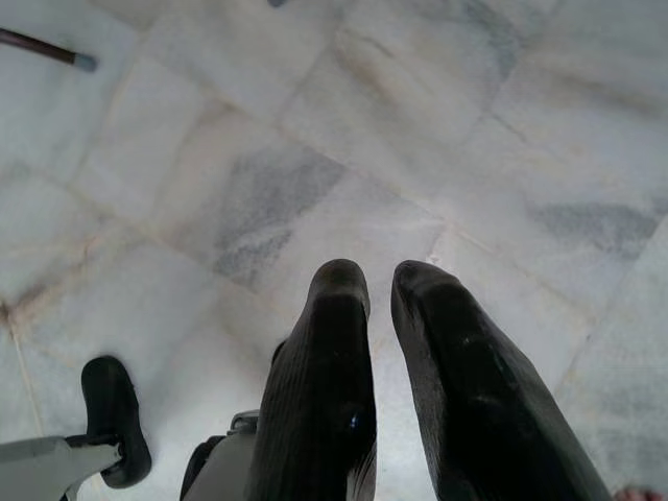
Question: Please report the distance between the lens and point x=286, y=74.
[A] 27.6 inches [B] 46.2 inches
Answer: [A] 27.6 inches

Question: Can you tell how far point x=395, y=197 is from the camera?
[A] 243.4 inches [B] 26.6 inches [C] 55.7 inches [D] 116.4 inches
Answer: [B] 26.6 inches

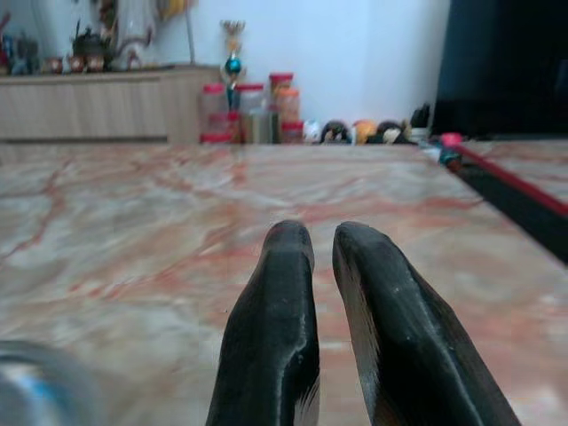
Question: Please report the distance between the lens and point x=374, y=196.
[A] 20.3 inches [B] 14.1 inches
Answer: [A] 20.3 inches

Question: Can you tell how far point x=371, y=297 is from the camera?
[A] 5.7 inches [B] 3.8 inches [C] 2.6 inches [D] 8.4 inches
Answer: [C] 2.6 inches

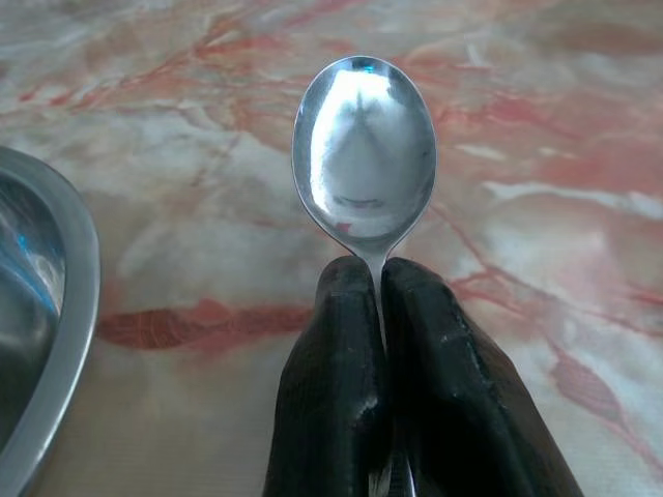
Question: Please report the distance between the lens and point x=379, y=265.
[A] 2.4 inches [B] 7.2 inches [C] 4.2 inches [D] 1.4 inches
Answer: [C] 4.2 inches

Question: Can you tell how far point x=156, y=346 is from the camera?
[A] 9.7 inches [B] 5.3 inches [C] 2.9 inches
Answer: [B] 5.3 inches

